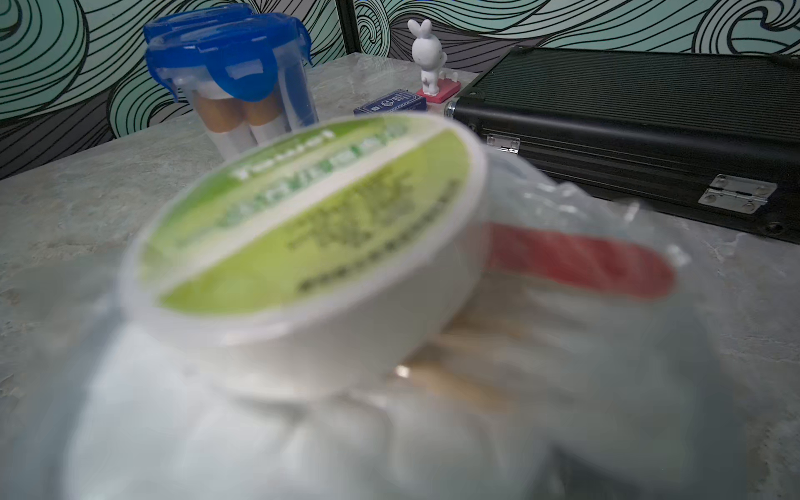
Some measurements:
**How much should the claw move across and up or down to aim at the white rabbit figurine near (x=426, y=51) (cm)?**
2.2 cm right and 14.2 cm up

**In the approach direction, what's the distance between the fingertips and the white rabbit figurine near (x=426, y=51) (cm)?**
approx. 40.9 cm

